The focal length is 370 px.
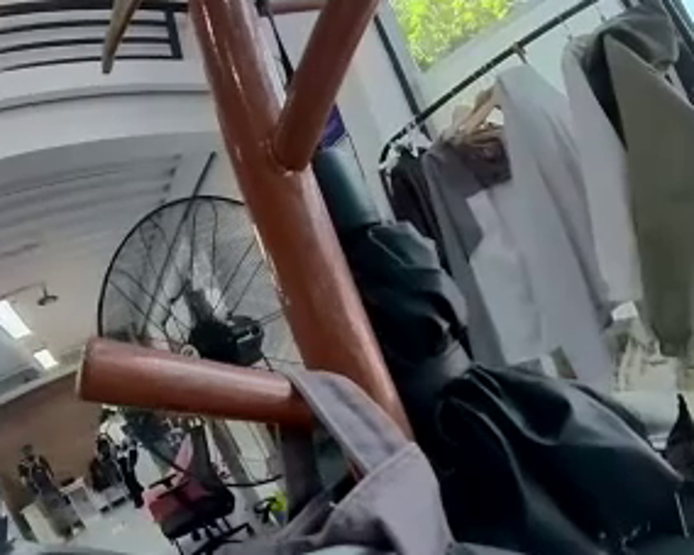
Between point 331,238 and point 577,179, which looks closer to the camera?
point 331,238

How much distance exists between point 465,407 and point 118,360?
0.129m

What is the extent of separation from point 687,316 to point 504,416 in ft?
2.052

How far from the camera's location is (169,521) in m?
2.377

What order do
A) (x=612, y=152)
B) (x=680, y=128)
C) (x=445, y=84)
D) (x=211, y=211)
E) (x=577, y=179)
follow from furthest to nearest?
1. (x=445, y=84)
2. (x=211, y=211)
3. (x=577, y=179)
4. (x=612, y=152)
5. (x=680, y=128)

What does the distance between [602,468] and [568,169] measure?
0.744 m

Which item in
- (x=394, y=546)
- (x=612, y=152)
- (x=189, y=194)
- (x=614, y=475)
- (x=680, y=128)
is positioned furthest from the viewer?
(x=189, y=194)

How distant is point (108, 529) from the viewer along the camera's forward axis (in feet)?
12.813

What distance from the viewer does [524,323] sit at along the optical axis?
36.33 inches

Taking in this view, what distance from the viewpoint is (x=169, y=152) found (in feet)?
6.971

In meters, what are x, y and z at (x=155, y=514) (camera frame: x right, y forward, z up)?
(-1.555, 2.383, -1.692)

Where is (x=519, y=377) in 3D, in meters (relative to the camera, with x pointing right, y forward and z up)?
(0.074, 0.144, -0.042)

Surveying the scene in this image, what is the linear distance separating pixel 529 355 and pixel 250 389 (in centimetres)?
95.7

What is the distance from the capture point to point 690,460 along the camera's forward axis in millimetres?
640

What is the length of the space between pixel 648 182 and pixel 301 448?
0.703 meters

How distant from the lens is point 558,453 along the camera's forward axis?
11.7cm

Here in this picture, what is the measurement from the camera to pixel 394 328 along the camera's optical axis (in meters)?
0.170

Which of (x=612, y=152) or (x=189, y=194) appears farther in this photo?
(x=189, y=194)

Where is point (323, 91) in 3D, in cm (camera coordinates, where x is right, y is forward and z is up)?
(-1.0, 13.9, 7.0)

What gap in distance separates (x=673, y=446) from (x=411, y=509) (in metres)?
1.142

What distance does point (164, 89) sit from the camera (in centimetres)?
200.4

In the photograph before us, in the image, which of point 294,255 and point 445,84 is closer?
point 294,255

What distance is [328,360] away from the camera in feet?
0.482
